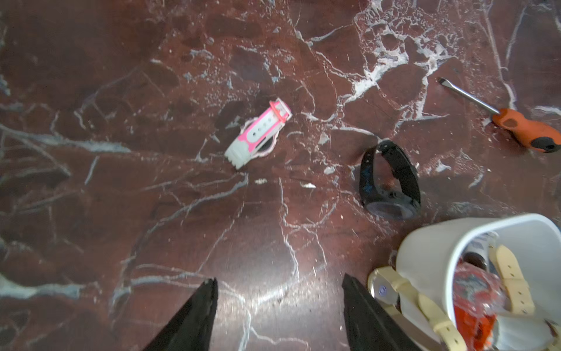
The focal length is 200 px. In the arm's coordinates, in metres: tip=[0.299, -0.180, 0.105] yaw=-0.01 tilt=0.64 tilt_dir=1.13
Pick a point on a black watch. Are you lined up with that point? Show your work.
Black watch: pixel (394, 205)
Spot straight below the gripper: (251, 244)
Offset right in the image ≈ 0.123 m
Offset up in the image ≈ 0.032 m
Image right, in the arm's axes = (cos(yaw), sin(yaw)) = (cos(-0.01), sin(-0.01)) = (1.000, -0.010)
Image up, in the arm's axes = (-sin(yaw), cos(yaw)) = (0.010, 1.000)
Move = offset right · image right + offset up · image up = 0.123 · (1.000, -0.010) + 0.032 · (0.010, 1.000) = (0.123, 0.031) m
Target = tip + move = (0.299, -0.180) + (0.123, 0.031) = (0.422, -0.149) m
Distance to move = √(0.123² + 0.031²) = 0.127 m
Lined up (within 0.02 m)? 0.127 ≥ 0.02, so no
